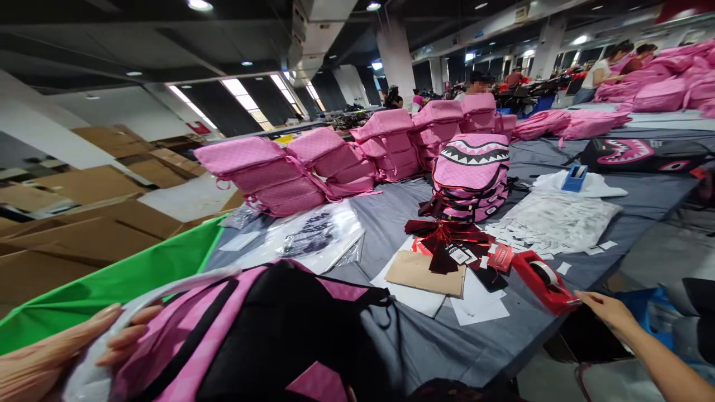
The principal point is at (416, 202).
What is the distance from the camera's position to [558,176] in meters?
1.047

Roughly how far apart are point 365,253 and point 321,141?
2.785 ft

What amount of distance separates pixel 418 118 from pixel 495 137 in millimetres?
552

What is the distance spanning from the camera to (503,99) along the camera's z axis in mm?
5621

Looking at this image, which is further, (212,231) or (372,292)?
(212,231)

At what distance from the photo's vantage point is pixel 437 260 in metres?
0.670

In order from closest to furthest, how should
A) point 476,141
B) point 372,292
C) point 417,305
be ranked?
point 372,292 → point 417,305 → point 476,141

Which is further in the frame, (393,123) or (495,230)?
(393,123)

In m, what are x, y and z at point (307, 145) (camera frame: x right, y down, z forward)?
(-0.605, -0.423, 0.977)

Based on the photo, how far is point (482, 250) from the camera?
68.4cm

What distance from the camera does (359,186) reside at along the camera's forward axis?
1254mm

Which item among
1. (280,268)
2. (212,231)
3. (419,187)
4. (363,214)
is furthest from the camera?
(212,231)

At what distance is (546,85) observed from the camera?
484.7cm

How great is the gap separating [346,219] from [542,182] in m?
1.185

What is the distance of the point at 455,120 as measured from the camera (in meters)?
1.226

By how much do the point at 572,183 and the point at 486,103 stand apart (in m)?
1.005

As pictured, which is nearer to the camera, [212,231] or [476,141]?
[476,141]

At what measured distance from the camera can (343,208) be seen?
1129 millimetres

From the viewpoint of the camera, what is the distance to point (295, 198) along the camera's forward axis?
1.127 m

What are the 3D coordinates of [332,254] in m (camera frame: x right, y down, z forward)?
(-0.382, 0.320, 0.799)

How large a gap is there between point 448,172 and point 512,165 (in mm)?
770

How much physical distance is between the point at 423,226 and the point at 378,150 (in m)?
0.730

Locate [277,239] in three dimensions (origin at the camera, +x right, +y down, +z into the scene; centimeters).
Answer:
(-78.4, 27.8, 99.4)
